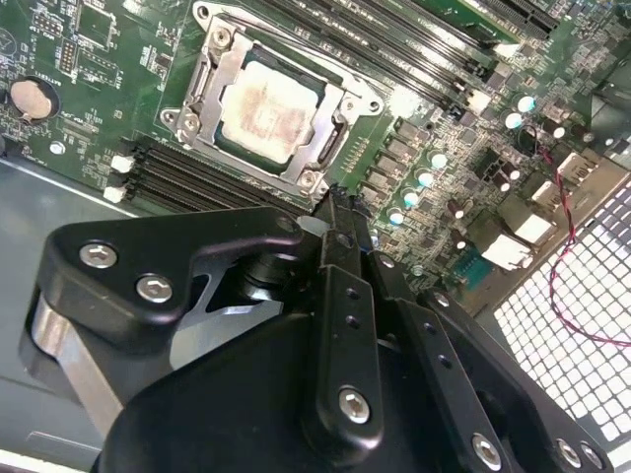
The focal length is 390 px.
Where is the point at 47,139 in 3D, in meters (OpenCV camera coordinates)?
(-0.149, -0.054, 0.217)

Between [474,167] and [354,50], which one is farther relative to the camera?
[474,167]

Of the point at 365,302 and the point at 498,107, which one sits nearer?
the point at 365,302

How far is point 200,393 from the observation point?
60 millimetres

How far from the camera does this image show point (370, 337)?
0.080 meters

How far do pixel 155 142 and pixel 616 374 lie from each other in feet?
0.791

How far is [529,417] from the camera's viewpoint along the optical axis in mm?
84

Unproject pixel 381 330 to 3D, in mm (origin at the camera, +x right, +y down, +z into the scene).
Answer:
(18, 25, 102)

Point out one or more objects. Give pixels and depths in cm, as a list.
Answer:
- silvery cpu cover (205, 91): 19.6 cm
- perforated back panel (582, 326): 17.4 cm

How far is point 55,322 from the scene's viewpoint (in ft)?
0.226

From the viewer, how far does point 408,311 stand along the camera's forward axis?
0.096 m

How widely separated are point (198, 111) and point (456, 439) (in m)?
0.190

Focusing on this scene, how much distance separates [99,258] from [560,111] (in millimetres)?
224

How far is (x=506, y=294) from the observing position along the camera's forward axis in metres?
0.224

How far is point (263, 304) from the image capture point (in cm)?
11.0

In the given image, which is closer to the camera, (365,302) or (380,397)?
(380,397)

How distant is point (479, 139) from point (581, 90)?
0.053 metres

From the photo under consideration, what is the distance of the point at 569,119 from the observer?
0.204 meters
